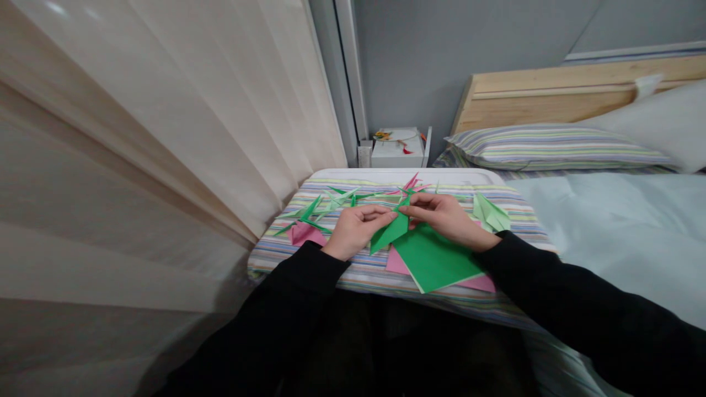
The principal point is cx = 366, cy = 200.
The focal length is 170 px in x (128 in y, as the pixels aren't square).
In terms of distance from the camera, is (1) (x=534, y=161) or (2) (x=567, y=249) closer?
(2) (x=567, y=249)

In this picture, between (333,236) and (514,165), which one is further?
(514,165)

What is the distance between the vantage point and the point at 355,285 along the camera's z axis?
0.28 metres

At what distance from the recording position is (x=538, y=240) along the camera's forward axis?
0.927 feet

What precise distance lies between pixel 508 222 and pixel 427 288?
208mm

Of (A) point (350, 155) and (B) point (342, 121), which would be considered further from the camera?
(A) point (350, 155)

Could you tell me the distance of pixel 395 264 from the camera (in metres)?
0.27

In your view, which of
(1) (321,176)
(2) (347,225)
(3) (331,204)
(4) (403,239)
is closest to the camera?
(2) (347,225)

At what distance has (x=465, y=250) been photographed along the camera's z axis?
10.62 inches

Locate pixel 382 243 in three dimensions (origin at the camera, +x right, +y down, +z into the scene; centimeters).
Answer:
(2.4, 8.7, 26.4)

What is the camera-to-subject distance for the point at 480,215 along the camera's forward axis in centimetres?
33.0

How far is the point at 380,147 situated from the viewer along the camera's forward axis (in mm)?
883

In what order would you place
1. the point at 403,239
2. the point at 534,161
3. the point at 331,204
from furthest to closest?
the point at 534,161 → the point at 331,204 → the point at 403,239

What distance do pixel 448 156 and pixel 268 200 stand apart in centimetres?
112.4

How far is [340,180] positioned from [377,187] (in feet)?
0.33

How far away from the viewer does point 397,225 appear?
26.6cm

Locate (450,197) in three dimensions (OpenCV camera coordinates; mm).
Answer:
(121, -5, 253)

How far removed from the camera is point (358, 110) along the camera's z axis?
0.84 meters

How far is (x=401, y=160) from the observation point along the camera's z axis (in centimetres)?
78.8

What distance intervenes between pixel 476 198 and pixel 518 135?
62.2cm

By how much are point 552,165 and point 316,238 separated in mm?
972

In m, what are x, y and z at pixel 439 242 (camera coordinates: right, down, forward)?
(0.122, 0.093, 0.291)

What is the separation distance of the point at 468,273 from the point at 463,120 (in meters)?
1.10
